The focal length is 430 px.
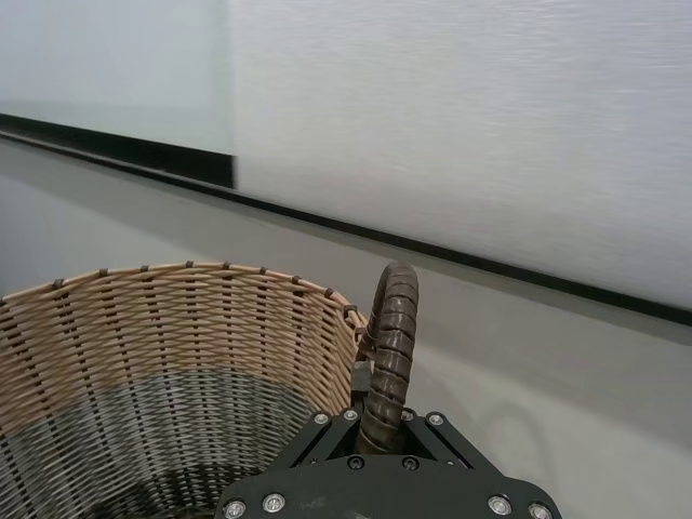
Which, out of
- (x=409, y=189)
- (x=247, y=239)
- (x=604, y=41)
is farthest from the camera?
(x=247, y=239)

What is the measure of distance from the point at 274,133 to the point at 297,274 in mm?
171

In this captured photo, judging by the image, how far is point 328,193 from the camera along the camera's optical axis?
45.3 cm

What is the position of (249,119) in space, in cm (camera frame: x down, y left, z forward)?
(-15.7, 10.7, 47.1)

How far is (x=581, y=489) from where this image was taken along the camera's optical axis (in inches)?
17.59

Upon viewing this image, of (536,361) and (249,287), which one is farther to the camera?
(536,361)

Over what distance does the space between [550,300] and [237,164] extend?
1.203 feet

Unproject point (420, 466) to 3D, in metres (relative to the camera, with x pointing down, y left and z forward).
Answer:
(0.052, -0.019, 0.108)

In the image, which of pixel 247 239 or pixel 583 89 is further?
pixel 247 239

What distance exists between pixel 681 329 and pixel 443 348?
214mm

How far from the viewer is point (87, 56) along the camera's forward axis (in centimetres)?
55.9

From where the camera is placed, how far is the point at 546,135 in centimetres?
34.5

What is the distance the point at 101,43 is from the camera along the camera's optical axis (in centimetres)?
54.0

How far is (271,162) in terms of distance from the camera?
1.556ft

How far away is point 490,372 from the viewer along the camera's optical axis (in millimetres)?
454

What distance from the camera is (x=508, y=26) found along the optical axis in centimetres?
33.4

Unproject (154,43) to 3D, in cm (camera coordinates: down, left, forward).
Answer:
(-25.8, 22.7, 50.0)

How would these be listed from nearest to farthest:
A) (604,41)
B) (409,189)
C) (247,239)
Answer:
(604,41) < (409,189) < (247,239)

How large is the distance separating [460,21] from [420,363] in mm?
347

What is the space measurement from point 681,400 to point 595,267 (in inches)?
5.94

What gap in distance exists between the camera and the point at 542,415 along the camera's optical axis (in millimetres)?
442

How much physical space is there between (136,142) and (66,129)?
154 millimetres

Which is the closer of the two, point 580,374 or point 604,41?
point 604,41
